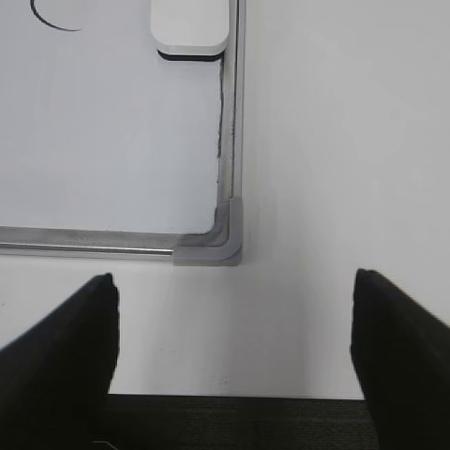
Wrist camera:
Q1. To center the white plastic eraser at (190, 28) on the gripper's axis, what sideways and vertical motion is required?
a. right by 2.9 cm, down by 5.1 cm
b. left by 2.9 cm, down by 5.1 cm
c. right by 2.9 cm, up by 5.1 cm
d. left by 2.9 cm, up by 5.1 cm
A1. d

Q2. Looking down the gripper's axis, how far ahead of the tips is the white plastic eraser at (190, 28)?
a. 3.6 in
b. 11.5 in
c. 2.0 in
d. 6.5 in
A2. b

